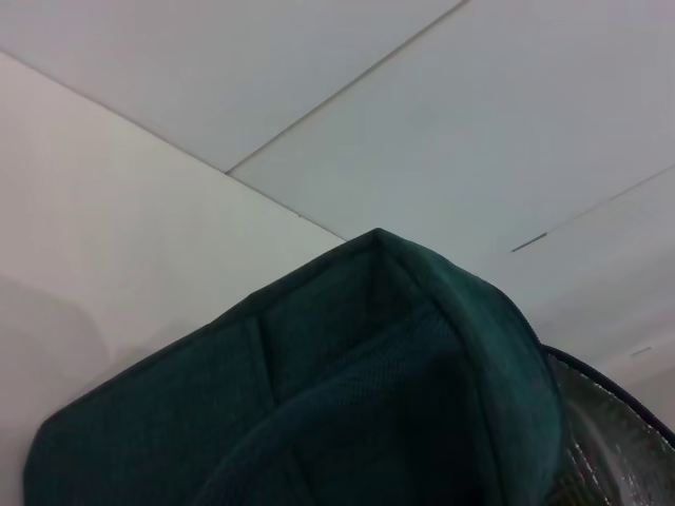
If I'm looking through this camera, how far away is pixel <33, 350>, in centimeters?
27.4
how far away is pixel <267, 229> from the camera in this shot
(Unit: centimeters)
50.2
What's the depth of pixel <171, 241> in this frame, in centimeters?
39.1
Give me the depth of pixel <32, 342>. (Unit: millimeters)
275
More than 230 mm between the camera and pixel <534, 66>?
yes
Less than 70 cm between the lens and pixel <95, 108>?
yes
